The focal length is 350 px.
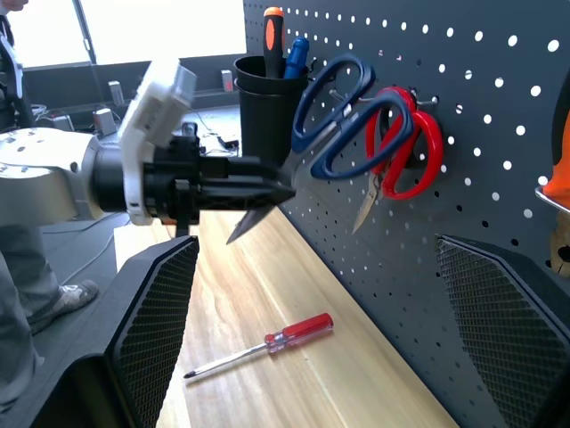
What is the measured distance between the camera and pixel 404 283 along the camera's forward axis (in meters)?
0.359

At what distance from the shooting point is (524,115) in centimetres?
20.3

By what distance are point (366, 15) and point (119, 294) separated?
315 mm

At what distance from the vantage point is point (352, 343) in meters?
0.410

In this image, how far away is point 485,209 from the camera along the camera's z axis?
244 mm

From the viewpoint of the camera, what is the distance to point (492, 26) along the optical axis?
0.671 ft

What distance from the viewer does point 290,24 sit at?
1.405ft

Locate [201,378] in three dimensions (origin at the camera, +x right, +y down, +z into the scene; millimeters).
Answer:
(-86, 179, 379)

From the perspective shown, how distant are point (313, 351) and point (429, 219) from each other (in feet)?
0.678

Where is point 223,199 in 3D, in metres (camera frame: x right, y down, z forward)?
(-0.041, -0.010, 0.251)

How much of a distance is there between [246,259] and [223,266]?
3.7 cm

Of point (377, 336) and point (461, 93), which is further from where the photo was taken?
point (377, 336)

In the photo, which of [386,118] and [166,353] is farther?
[386,118]

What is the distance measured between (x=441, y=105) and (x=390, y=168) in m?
0.058

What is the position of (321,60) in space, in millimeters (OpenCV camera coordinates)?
(45, -169, 386)

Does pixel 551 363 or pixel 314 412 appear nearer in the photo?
pixel 551 363

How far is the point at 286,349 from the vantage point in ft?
1.332

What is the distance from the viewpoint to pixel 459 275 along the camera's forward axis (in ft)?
0.306

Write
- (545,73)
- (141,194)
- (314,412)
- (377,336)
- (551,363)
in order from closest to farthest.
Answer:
(551,363) < (545,73) < (141,194) < (314,412) < (377,336)

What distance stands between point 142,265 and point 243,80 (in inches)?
12.52

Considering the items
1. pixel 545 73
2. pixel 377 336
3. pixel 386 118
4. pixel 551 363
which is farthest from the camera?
pixel 377 336

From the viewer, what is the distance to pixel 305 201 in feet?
1.763

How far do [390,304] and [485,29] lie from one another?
0.921 feet
